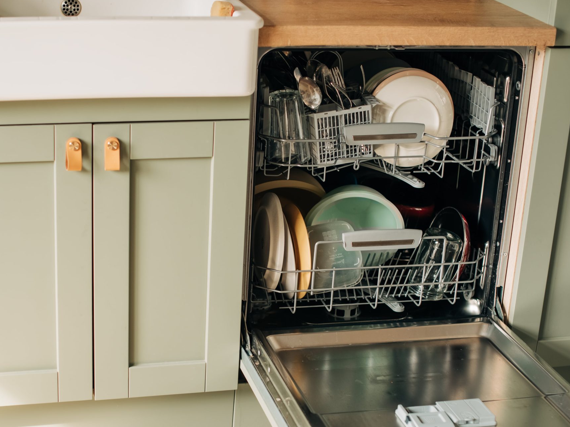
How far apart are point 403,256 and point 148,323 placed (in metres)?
0.69

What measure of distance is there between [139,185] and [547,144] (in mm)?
879

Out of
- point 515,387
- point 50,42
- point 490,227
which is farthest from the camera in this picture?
point 490,227

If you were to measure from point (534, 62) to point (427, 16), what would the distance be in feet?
0.81

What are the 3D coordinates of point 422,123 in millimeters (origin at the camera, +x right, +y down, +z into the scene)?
(303, -199, 1707)

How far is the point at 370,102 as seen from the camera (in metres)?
1.66

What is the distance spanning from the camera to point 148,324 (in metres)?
1.58

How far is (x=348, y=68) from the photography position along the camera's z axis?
76.8 inches

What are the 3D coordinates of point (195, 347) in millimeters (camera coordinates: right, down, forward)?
(-191, 288, 1630)

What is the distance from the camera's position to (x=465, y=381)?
1550 millimetres

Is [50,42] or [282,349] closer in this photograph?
[50,42]

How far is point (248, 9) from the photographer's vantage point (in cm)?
148

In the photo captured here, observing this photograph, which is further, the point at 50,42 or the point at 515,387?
the point at 515,387

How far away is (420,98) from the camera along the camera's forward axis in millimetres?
1693

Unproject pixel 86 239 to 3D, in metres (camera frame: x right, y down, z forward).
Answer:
(-0.39, 0.05, 1.48)

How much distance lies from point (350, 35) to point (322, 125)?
0.21 meters

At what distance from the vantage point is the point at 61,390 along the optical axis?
5.17 ft

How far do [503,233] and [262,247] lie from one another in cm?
56

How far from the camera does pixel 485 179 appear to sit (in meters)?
1.83

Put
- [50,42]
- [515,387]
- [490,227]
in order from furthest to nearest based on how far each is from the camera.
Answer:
1. [490,227]
2. [515,387]
3. [50,42]

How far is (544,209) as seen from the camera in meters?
1.73

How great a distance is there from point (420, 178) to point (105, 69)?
3.20 feet
